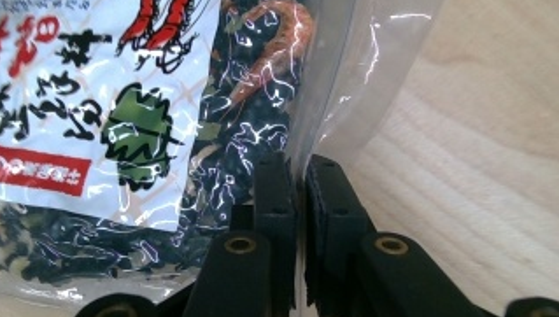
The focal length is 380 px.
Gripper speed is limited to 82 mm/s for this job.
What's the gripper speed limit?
82 mm/s
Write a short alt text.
Black gripper jaws at the edge of a clear plastic packet with a printed label on a pale wood-like surface.
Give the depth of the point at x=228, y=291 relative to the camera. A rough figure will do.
60 mm
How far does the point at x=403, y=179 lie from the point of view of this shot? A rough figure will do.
134 mm
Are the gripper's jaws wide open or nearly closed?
The jaws are nearly closed, with the clear edge of the packet between them.
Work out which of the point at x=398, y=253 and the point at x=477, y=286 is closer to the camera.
the point at x=398, y=253
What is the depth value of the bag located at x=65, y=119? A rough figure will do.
127 mm
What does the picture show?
A close-up of a clear packet of dark dried food with a white label bearing Japanese-style writing, with black gripper jaws at its edge and a light wood-grain surface beneath.
